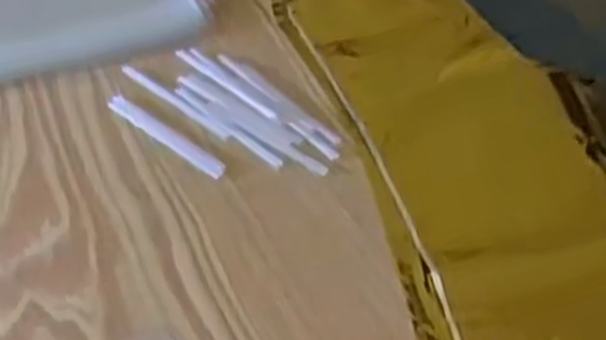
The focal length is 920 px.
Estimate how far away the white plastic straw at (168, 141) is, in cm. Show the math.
Edge pixels: (111, 99), (223, 174)
Real span: about 7.4 cm
Span in pixels = sqrt((223 - 111)^2 + (174 - 99)^2) = 135 px
Depth = focal length * real span / span in pixels = 920 * 7.4 / 135 = 50.4 cm
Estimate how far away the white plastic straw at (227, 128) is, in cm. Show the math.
Edge pixels: (178, 87), (281, 167)
Real span: about 7.2 cm
Span in pixels = sqrt((281 - 178)^2 + (167 - 87)^2) = 130 px
Depth = focal length * real span / span in pixels = 920 * 7.2 / 130 = 51.0 cm
